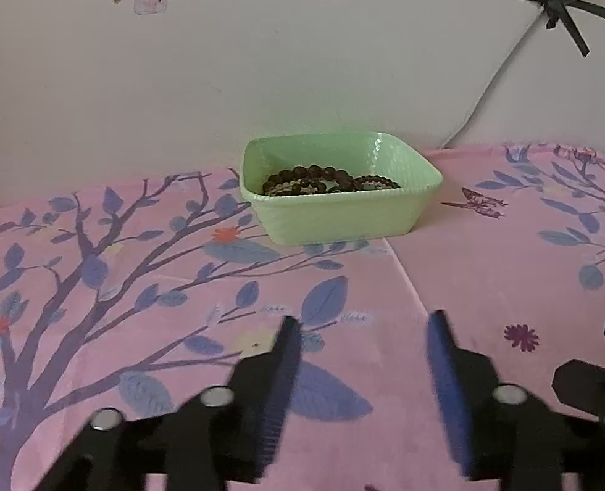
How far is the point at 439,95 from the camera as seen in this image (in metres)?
0.432

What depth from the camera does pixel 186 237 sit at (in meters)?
0.346

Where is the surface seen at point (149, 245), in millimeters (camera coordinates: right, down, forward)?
(-144, 1, 336)

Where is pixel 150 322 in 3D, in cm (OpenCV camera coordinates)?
(-11.1, 5.5, 25.5)

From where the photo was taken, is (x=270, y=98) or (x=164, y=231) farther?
(x=270, y=98)

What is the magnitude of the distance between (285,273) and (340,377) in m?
0.107

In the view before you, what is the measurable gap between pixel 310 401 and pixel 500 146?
0.466 m

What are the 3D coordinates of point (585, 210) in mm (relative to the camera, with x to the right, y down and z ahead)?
(341, -40, 366)

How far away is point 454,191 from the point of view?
40.9 centimetres

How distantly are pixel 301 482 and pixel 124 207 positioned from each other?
34.9 centimetres

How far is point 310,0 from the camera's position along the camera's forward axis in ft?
1.133

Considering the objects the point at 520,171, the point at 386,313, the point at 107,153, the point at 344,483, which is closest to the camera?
the point at 344,483

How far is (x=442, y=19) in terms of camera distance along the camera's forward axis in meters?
0.372

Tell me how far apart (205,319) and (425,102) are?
0.366 m

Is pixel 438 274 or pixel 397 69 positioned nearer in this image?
pixel 438 274

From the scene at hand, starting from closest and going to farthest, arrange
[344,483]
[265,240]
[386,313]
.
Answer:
[344,483] < [386,313] < [265,240]

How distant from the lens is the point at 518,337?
0.225 meters

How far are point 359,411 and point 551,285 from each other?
0.197 metres

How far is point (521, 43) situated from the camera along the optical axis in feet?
1.302

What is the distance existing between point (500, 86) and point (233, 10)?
0.360 m

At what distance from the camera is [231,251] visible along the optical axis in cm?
32.5

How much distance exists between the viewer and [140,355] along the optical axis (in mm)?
229

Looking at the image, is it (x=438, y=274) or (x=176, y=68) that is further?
(x=176, y=68)
